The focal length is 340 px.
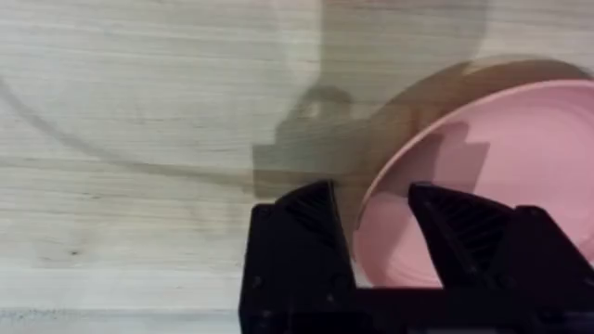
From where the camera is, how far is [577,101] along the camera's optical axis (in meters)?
0.195

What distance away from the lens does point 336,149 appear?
198 millimetres

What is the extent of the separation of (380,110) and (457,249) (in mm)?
82

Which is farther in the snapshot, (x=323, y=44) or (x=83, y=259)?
(x=83, y=259)

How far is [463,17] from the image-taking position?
164 mm

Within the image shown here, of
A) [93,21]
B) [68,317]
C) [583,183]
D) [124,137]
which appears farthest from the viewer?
[68,317]

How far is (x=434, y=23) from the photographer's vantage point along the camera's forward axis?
0.165 m

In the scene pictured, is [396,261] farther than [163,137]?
Yes

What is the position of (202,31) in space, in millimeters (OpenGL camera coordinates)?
(-44, 66, -161)

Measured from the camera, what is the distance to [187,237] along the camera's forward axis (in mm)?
227

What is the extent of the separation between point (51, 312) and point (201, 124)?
0.205 m

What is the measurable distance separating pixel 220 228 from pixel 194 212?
0.067ft

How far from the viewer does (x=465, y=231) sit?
0.159 m

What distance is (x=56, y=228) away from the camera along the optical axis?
218 millimetres

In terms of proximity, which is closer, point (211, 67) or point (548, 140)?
point (211, 67)

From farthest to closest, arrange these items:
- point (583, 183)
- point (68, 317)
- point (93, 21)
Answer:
point (68, 317) > point (583, 183) > point (93, 21)

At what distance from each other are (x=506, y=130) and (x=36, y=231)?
0.967 feet

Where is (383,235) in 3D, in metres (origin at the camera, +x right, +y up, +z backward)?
(0.055, -0.040, -0.207)

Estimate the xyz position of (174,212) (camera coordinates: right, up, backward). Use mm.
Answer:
(-76, -27, -216)

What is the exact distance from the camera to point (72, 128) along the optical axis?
0.601 feet

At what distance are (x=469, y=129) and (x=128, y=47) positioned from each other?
0.602ft

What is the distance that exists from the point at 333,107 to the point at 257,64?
0.152 feet

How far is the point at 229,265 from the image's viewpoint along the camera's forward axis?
0.243 metres
